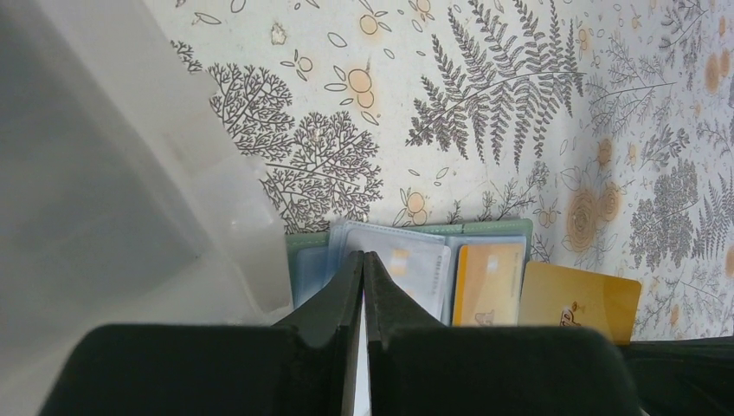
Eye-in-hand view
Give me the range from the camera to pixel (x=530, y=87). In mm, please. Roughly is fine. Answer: Looking through the camera, pixel (x=530, y=87) is about 217 mm away.
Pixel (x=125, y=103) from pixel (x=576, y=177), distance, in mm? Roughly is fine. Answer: The 3D distance between pixel (x=125, y=103) and pixel (x=576, y=177) comes to 256 mm.
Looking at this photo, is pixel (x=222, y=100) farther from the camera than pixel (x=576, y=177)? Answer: no
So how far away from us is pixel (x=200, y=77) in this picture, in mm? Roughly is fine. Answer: From where the picture was taken, pixel (x=200, y=77) is about 122 mm away.
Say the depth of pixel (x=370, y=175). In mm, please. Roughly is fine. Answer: The camera is separated from pixel (x=370, y=175) by 160 mm.
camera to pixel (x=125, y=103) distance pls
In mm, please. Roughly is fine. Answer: From the lens, pixel (x=125, y=103) is about 110 mm away.
